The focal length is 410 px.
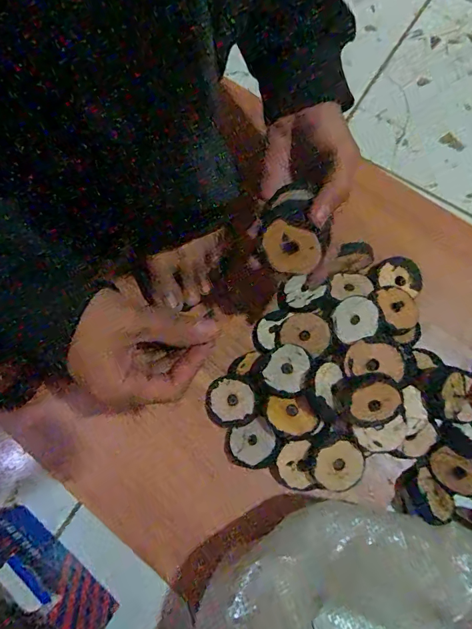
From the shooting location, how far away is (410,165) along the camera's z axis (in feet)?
1.632

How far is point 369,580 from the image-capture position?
362 millimetres

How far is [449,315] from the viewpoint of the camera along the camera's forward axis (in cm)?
45.2

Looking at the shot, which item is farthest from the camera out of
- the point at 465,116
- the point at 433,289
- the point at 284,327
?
the point at 465,116

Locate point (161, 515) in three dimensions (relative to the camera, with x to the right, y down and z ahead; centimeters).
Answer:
(-7.3, 19.5, 39.9)

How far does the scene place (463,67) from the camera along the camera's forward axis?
53.1cm

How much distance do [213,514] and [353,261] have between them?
0.935ft

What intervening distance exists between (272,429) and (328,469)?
6.1 centimetres

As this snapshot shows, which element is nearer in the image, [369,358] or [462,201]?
[369,358]

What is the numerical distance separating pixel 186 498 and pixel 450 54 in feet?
2.075

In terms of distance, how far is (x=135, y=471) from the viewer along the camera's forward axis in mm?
413

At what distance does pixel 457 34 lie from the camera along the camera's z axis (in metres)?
0.544

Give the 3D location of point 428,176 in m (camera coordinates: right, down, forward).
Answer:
(0.230, -0.165, 0.491)

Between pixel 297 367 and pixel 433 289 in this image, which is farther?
pixel 433 289

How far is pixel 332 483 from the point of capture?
0.377 metres

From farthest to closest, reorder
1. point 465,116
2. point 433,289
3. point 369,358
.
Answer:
point 465,116 > point 433,289 > point 369,358

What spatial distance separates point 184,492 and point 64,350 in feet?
0.596

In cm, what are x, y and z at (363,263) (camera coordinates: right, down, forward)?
(13.0, -5.2, 41.8)

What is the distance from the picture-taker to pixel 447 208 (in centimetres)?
48.0

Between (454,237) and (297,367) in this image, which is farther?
(454,237)

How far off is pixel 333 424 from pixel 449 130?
39.1 cm

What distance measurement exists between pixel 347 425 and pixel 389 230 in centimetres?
23.9

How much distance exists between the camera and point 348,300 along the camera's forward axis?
15.95 inches
